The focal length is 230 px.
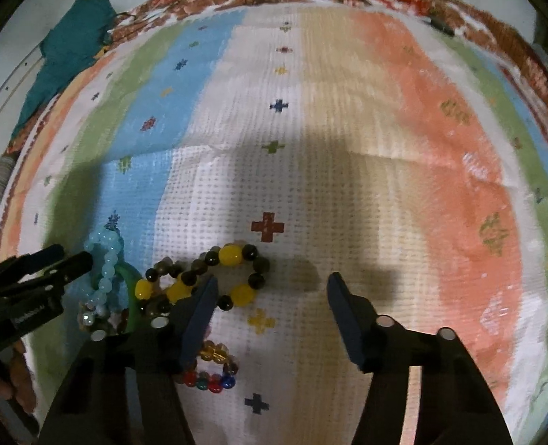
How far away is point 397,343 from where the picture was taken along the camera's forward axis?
0.060 metres

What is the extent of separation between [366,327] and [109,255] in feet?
0.607

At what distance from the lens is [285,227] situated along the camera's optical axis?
139 millimetres

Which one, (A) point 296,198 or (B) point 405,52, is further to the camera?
(B) point 405,52

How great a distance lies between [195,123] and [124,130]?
0.103m

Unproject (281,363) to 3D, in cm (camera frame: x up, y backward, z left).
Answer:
(-8.3, -11.3, -0.4)

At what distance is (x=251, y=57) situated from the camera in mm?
215

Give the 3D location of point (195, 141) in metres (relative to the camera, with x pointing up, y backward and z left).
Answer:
(0.068, -0.174, 0.066)

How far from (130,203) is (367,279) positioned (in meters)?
0.189

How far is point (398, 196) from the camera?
138 mm

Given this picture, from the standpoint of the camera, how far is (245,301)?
12.5 cm

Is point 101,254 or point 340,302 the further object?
point 101,254

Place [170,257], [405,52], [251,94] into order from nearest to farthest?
[170,257]
[251,94]
[405,52]

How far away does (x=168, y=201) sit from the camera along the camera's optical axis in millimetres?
157

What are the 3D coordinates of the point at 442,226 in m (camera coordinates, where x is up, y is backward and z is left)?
(-0.002, -0.128, -0.120)

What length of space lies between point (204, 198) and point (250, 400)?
0.457 ft

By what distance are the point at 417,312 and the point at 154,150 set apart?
0.245m

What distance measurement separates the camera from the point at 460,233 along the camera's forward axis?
12.5 cm

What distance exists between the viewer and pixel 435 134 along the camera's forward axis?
15.3cm

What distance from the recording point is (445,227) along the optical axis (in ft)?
0.418

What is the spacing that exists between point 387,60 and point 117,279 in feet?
1.195

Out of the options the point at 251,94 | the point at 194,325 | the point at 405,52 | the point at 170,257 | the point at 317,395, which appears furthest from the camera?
the point at 405,52
